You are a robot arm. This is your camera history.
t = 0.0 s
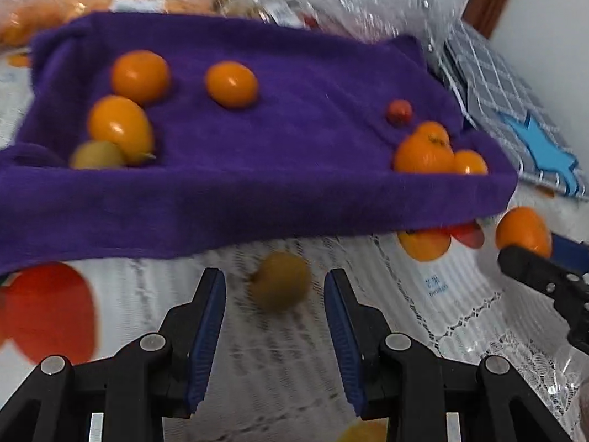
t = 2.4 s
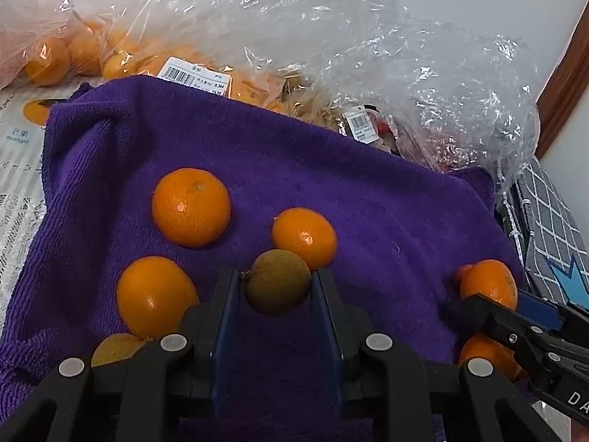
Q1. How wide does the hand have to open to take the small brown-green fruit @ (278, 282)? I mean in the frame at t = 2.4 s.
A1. Probably around 22 millimeters.

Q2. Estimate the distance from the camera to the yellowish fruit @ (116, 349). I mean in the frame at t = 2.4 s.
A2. About 96 millimeters from the camera.

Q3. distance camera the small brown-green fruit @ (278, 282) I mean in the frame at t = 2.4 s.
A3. Roughly 115 millimeters from the viewpoint.

